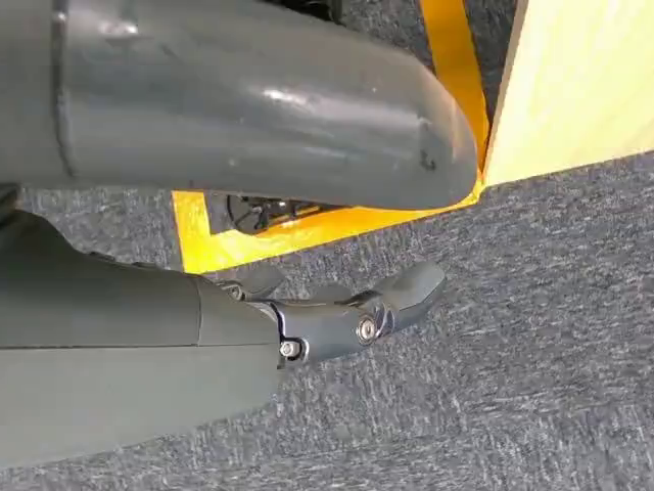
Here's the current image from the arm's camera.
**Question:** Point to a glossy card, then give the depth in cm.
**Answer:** I can't tell, because I don't see any glossy card.

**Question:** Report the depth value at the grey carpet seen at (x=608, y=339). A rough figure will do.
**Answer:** That's 57 centimetres.

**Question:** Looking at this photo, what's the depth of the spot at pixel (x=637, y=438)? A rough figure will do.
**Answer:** About 55 centimetres from the camera.

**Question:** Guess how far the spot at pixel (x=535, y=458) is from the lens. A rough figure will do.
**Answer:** The camera is 58 centimetres from the spot at pixel (x=535, y=458).

